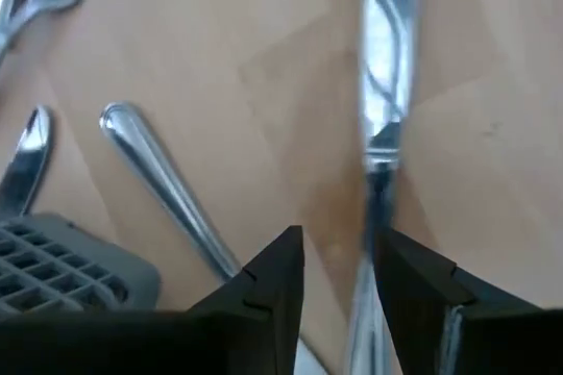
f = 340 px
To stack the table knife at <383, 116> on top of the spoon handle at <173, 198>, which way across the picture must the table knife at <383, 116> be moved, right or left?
Left.
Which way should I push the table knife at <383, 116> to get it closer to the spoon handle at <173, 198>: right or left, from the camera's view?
Left.
